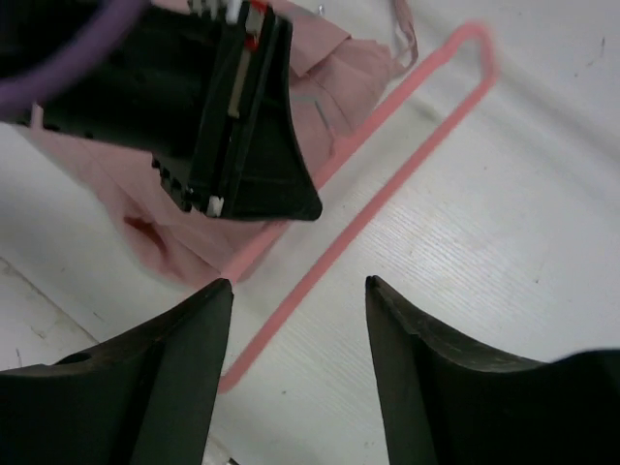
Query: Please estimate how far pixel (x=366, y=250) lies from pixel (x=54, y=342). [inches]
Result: Just about 12.2 in.
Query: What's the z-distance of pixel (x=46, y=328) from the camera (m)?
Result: It's about 0.359 m away.
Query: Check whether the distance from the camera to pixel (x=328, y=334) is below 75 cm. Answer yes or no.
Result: yes
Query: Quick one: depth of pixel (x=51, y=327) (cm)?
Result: 35.9 cm or so.
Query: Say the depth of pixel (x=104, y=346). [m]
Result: Roughly 0.082 m from the viewpoint.
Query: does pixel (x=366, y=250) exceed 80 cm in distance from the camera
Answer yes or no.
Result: no
